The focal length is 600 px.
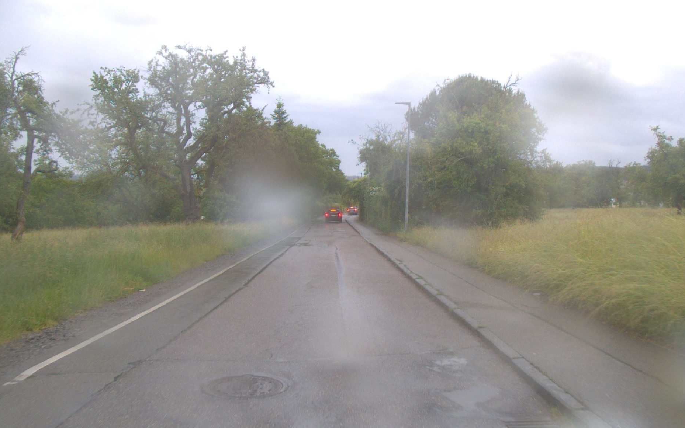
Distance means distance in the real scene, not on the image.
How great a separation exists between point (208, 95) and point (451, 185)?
42.4ft

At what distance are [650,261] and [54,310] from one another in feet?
27.3

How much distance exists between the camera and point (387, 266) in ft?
55.6

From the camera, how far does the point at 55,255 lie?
479 inches

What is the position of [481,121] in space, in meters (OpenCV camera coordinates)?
(5.96, -3.78, 25.44)

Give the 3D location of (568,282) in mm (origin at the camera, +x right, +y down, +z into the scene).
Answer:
(3117, 901, 8173)

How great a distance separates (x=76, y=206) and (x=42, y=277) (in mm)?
50264

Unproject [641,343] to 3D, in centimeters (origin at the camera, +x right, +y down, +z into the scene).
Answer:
(328, 135, 652)

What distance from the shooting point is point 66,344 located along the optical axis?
7.21m

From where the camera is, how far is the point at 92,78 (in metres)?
33.5

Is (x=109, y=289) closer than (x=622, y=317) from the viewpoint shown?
No

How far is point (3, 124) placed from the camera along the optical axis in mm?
21779

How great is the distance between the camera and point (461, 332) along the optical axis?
7755 mm

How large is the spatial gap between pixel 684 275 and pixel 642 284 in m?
0.50

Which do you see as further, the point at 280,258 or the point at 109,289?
the point at 280,258

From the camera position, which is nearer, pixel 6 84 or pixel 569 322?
pixel 569 322

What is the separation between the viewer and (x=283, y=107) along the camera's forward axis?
200ft

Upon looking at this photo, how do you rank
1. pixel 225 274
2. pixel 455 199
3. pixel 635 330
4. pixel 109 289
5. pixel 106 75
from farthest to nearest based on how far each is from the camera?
pixel 106 75 → pixel 455 199 → pixel 225 274 → pixel 109 289 → pixel 635 330

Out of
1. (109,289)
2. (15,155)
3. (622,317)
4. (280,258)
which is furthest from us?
(280,258)

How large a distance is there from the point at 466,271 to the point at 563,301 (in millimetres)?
4592

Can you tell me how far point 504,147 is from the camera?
2524cm

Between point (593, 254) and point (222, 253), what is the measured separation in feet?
48.4

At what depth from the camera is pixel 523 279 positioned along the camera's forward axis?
11382mm
